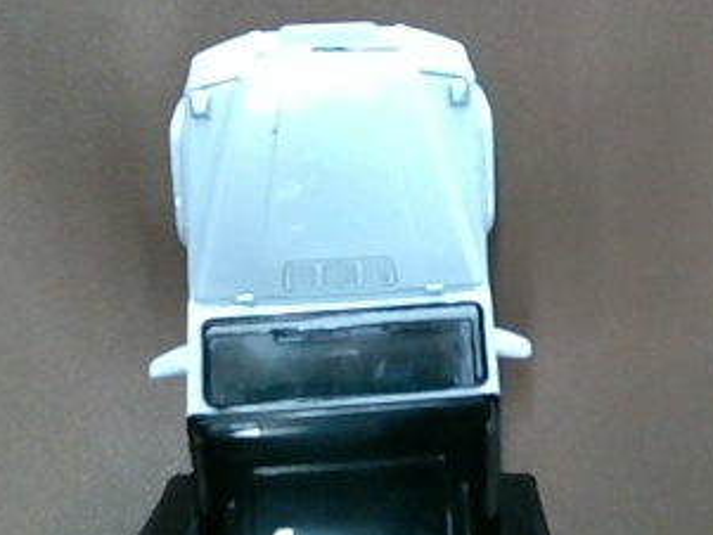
The real-world distance between pixel column 228, row 138 and pixel column 676, row 313 is approximately 9.6 centimeters.
The offset in depth of pixel column 27, row 178 relative to pixel column 275, row 197 is 3.1 centimeters.
Out of pixel column 546, row 65 and pixel column 257, row 100, closest to the camera is pixel column 257, row 100.
